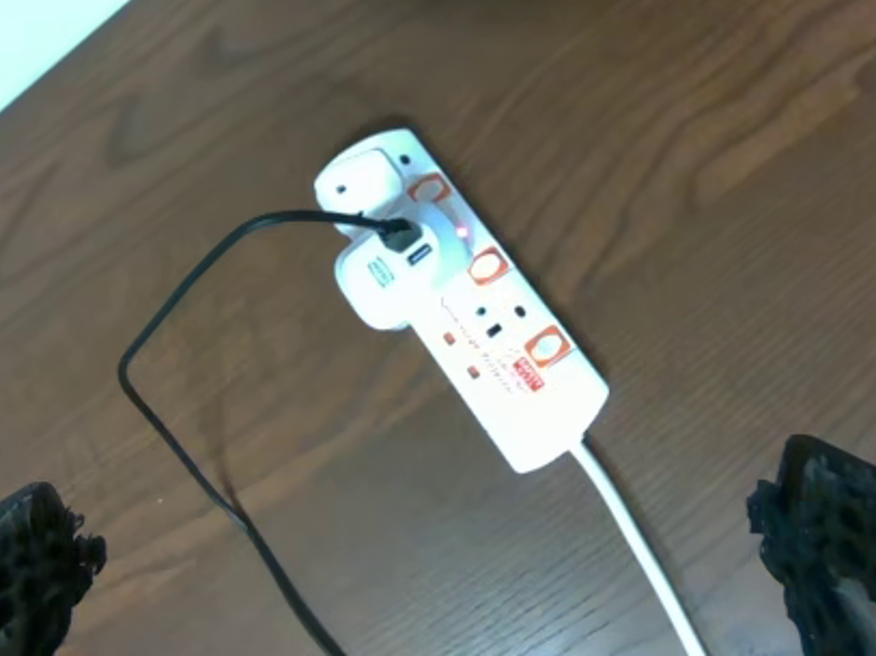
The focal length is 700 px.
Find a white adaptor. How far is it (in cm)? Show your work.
Pixel: (438, 280)
Edge pixels: (335, 157), (563, 452)
Size in the image = sqrt((563 - 335)**2 + (452 - 157)**2) = 373 px
Physical size ~ 20.6 cm
Distance = focal length * physical size / size in the image = 700 * 20.6 / 373 = 38.7 cm
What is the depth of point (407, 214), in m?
0.368
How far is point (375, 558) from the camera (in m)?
0.400
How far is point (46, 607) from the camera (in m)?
0.091
